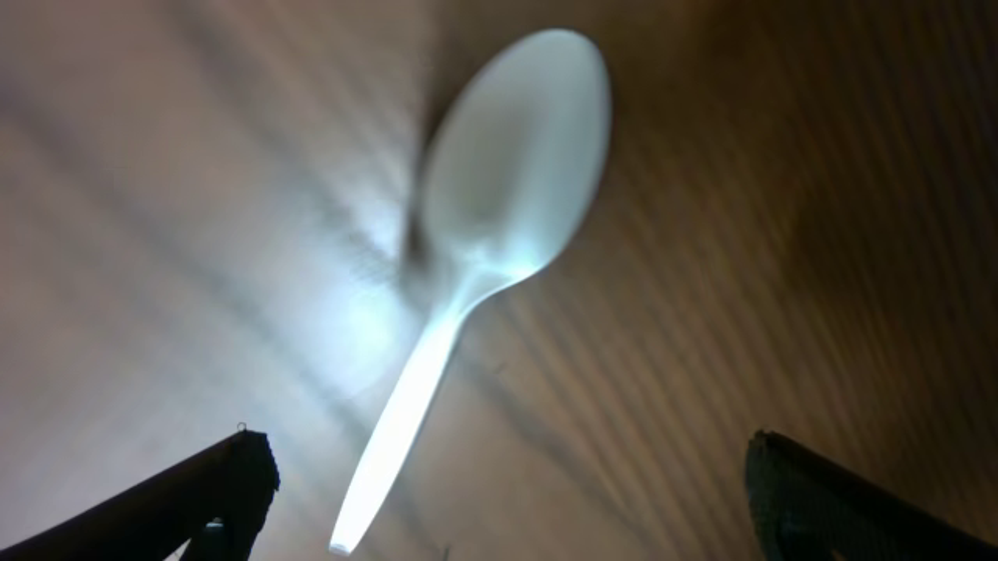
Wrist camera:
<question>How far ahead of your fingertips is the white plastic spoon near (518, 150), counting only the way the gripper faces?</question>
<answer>4.7 cm</answer>
